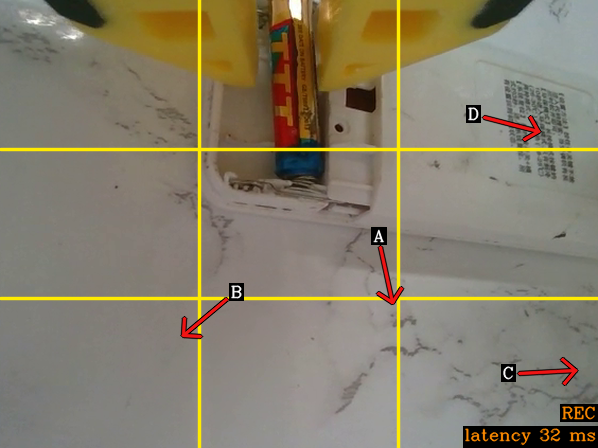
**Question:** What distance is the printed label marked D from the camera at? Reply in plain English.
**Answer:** Roughly 0.107 m.

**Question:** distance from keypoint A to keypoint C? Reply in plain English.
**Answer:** The distance is about 0.063 m.

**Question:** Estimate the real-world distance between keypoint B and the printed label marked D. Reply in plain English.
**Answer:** Around 0.099 m.

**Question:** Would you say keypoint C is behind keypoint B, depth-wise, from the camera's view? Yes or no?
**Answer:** Yes.

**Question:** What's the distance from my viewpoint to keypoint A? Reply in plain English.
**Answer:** 0.102 m or so.

